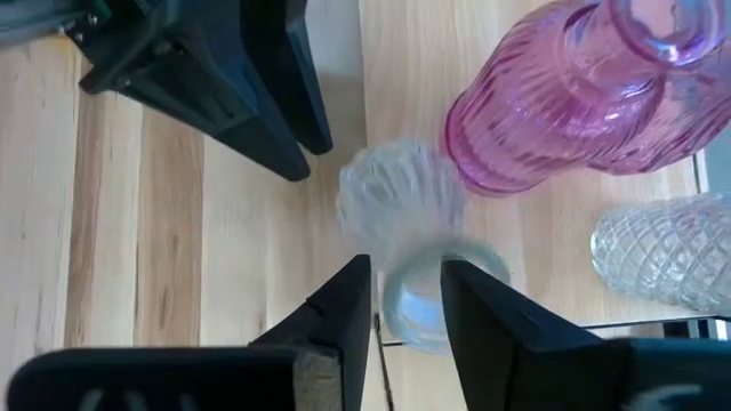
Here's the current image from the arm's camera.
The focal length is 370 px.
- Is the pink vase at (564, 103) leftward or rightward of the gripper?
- Right.
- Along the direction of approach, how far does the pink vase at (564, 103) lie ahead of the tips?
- 1.3 inches.
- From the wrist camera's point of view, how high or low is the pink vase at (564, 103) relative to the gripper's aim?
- Up: 1.7 inches.
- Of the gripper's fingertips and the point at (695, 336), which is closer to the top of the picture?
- The gripper's fingertips.
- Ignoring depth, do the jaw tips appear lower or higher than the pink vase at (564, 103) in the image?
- Lower.
